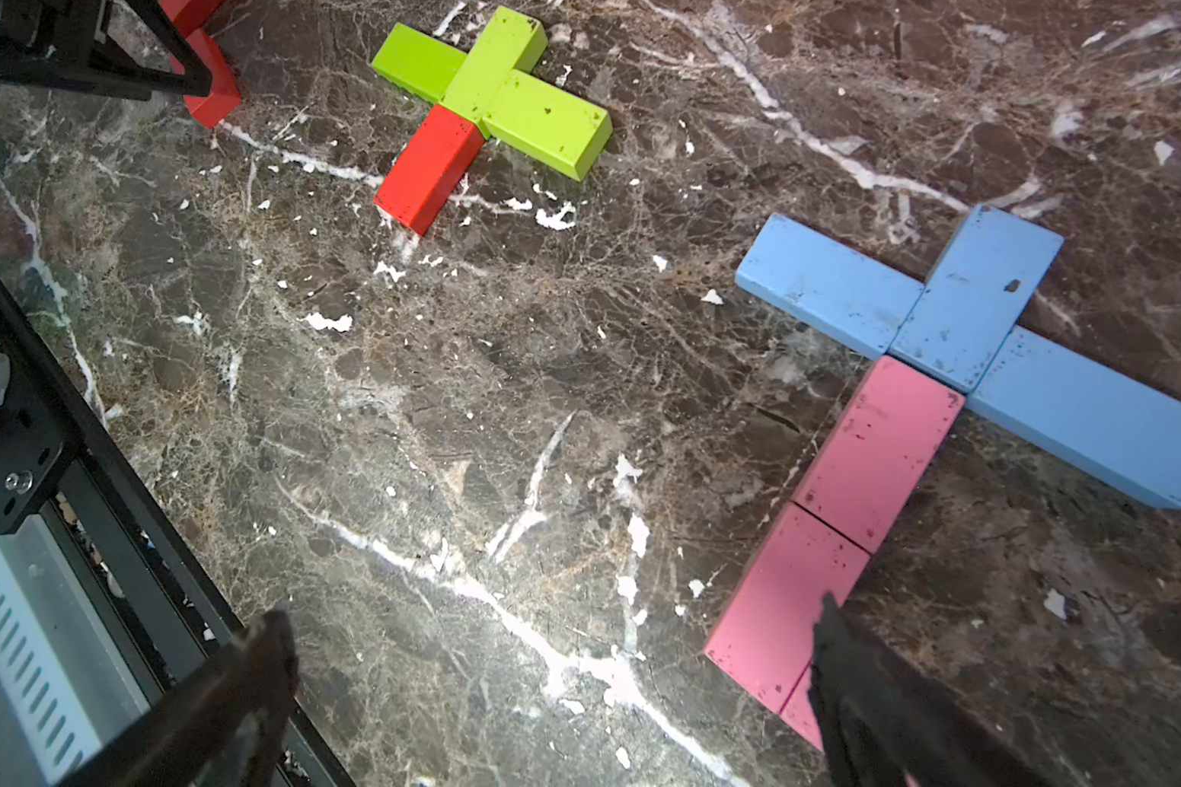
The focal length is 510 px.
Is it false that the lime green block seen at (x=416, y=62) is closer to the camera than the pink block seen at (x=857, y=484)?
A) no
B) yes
B)

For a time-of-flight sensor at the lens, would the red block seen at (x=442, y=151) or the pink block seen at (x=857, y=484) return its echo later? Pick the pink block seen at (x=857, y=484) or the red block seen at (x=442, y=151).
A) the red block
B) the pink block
A)

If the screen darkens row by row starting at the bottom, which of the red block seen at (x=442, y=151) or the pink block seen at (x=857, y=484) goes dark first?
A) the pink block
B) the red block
A)

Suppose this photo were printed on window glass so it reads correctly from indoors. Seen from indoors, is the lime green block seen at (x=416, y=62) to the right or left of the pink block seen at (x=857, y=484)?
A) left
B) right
A)

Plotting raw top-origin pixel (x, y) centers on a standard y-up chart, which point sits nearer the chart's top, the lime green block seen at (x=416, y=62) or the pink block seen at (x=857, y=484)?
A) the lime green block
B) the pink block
B)

